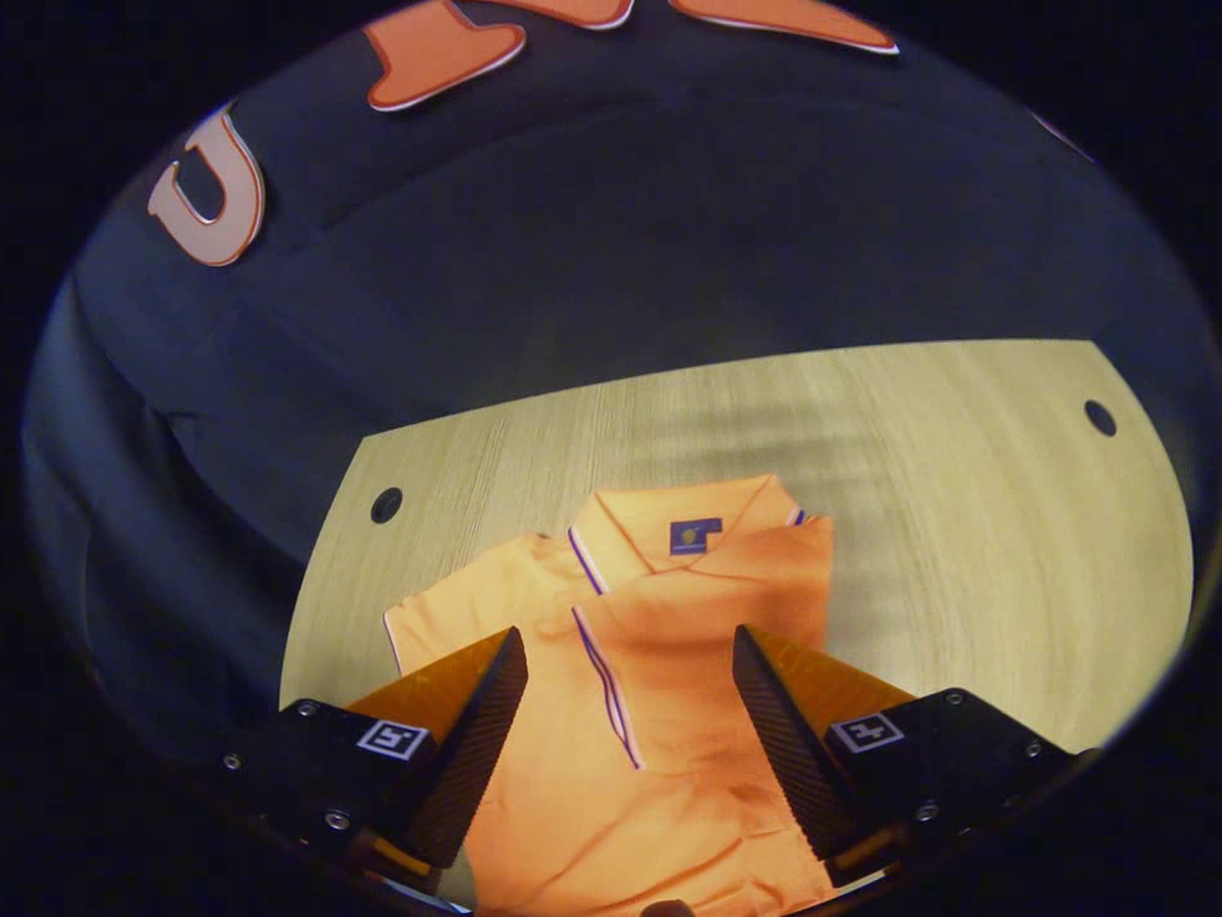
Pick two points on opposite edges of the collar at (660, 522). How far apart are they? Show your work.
Physical span: about 16.7 cm
Endpoints: (574, 550), (781, 485)
Span in pixels = sqrt((781 - 574)^2 + (550 - 485)^2) = 217 px
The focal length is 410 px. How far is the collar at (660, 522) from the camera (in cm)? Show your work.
Depth = focal length * physical span / span in pixels = 410 * 16.7 / 217 = 31.6 cm
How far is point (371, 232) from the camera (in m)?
0.241
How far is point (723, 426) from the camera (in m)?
0.356
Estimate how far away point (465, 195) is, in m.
0.221
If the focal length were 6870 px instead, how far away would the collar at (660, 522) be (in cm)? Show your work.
Depth = focal length * physical span / span in pixels = 6870 * 16.7 / 217 = 528.7 cm
